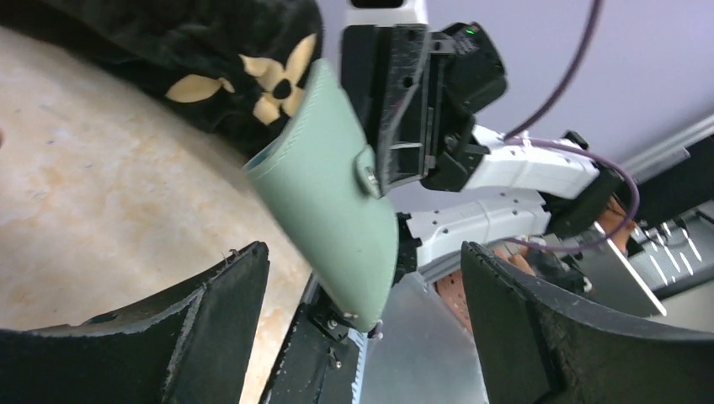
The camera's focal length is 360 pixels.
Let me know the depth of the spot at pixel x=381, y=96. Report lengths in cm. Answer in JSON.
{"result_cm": 22.2}
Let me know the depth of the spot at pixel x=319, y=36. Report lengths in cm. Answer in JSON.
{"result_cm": 50.2}
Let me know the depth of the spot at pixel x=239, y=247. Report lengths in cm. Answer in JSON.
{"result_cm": 45.2}
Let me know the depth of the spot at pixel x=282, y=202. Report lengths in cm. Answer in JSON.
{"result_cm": 13.1}
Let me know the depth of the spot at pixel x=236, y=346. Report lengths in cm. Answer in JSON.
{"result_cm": 11.2}
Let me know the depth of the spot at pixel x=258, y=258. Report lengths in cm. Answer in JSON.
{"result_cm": 13.5}
